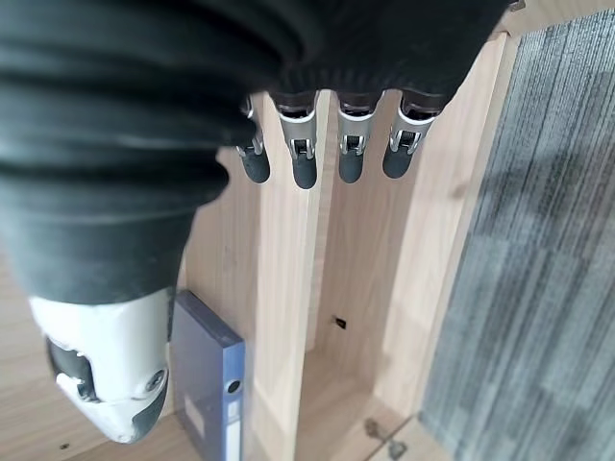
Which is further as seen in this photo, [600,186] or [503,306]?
[503,306]

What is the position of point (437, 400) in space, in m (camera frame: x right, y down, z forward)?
(0.344, 0.367, 0.714)

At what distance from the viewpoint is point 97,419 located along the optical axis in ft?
0.231

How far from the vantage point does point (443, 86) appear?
79 mm

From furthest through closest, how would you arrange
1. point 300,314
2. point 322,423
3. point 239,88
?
point 322,423 > point 300,314 > point 239,88

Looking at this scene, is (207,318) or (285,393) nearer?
(285,393)

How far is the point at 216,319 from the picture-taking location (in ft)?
1.731

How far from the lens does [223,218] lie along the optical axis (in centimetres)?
49.5

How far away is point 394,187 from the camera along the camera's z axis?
2.114 feet

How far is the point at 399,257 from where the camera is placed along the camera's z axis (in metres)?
0.663

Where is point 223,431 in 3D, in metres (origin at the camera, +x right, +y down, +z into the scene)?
(-0.115, 0.315, 0.513)

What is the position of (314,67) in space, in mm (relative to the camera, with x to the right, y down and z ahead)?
(5, -38, 66)

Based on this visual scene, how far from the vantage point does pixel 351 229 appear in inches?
28.95

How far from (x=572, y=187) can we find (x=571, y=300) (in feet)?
0.618

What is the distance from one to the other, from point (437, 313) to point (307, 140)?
0.605 metres

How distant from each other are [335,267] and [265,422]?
405 mm

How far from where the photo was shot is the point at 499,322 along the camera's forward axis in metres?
0.595

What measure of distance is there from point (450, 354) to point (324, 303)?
1.052 feet

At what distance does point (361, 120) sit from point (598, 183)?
559mm

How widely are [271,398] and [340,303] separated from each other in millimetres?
376

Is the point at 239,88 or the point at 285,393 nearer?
the point at 239,88

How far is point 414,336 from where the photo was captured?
2.189 feet

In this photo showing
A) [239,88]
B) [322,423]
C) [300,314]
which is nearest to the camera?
[239,88]
